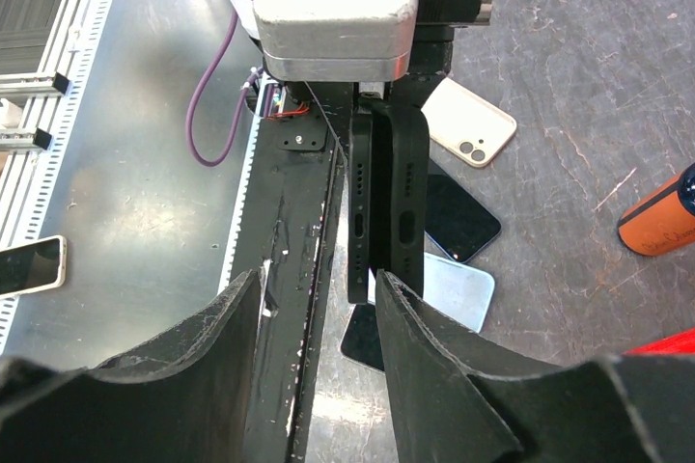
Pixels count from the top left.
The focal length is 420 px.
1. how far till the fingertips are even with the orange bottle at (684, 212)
13.9 cm
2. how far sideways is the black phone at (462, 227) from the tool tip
right by 16.7 cm
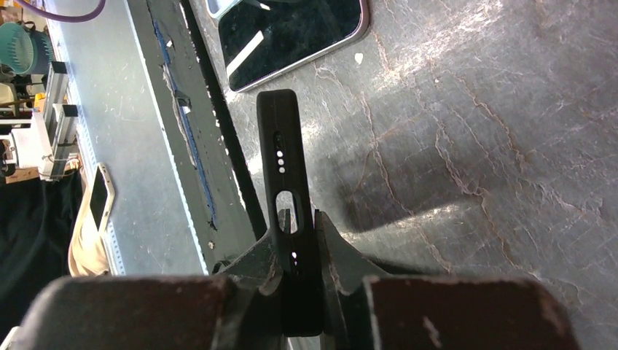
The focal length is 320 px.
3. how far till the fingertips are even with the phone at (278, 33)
15.4 cm
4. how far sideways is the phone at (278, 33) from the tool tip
left by 1.9 cm
